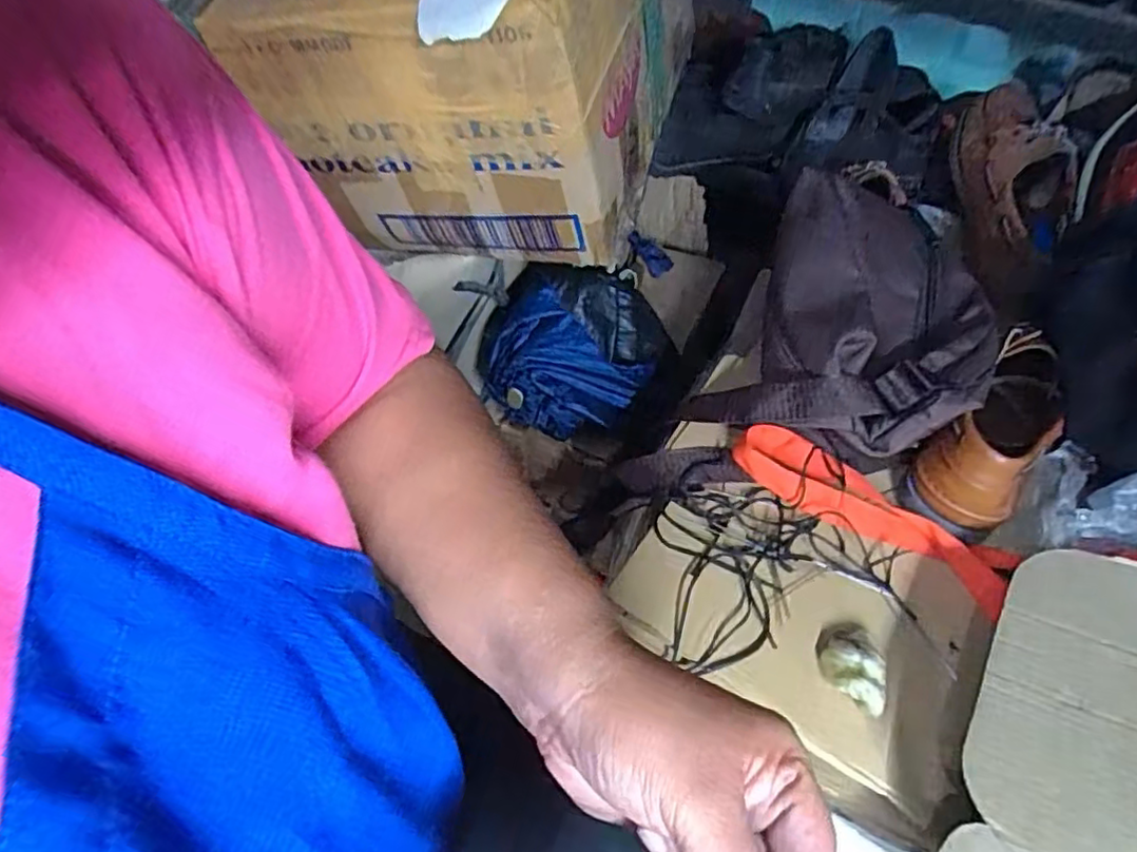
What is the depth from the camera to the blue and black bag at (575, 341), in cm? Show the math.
Opposite edges: (477, 352), (675, 351)
Physical size across the line of sight ≈ 17.3 cm
Size in the image = √((675 − 477)² + (352 − 351)²) = 198 px
Focal length ≈ 680 px
Distance from the camera = focal length × physical size ÷ size in the image = 680 × 17.3 ÷ 198 = 59.4 cm
